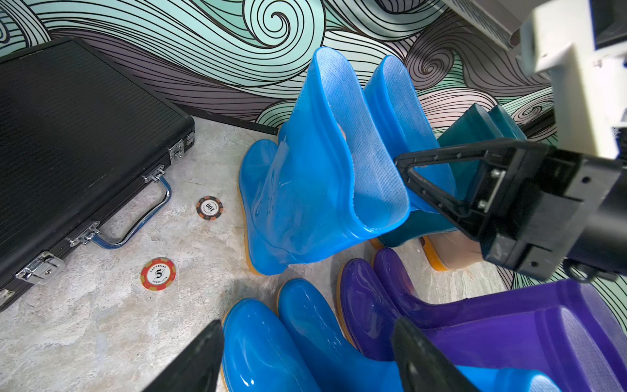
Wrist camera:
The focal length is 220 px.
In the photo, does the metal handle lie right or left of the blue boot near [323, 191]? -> left
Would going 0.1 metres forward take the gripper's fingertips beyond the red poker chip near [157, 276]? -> no
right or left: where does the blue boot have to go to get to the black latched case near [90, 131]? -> left
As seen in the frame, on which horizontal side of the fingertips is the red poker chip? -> left
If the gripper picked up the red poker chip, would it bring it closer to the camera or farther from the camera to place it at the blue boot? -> closer
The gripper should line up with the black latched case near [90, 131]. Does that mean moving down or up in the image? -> up
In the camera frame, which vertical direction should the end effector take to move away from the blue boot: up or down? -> down
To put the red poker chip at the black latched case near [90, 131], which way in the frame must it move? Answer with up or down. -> up
